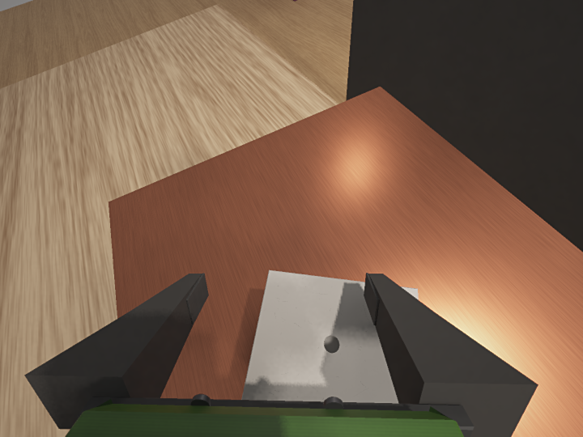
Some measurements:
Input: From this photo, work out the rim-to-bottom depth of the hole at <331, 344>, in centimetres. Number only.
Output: 0.6
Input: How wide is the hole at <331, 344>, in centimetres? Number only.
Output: 0.8
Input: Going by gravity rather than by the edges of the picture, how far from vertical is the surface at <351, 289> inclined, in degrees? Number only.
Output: 90
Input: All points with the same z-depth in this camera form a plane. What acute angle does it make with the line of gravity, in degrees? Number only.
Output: 59
